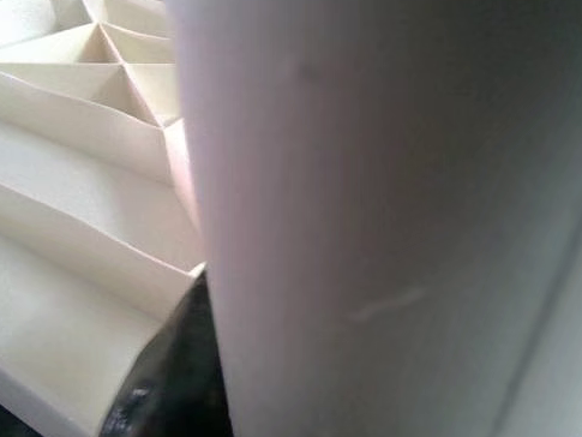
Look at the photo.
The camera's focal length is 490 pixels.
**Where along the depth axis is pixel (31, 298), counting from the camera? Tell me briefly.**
The camera sees pixel (31, 298) at a depth of 17.5 centimetres.

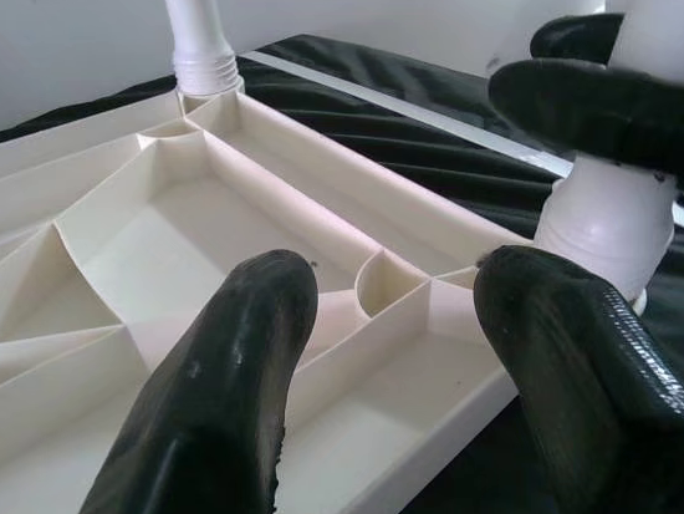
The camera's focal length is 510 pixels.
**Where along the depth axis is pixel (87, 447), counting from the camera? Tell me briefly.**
The camera sees pixel (87, 447) at a depth of 19.5 centimetres.

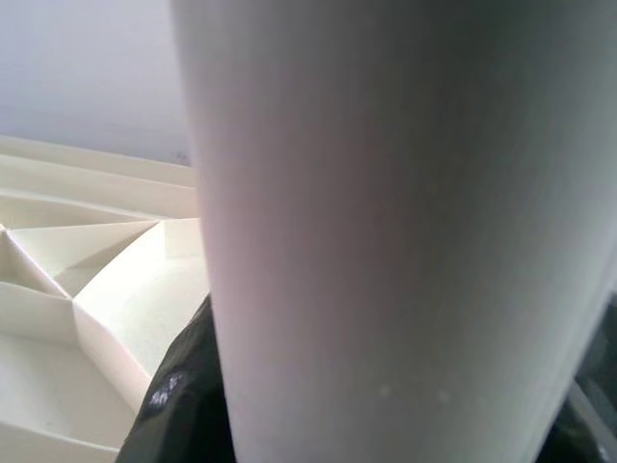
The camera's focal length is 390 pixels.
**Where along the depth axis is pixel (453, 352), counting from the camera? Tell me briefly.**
The camera sees pixel (453, 352) at a depth of 4.9 centimetres.

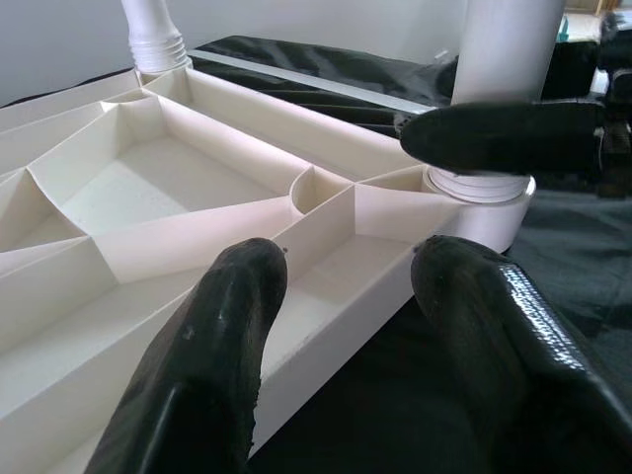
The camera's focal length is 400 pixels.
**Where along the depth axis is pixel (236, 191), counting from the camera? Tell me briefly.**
The camera sees pixel (236, 191) at a depth of 24.7 centimetres.

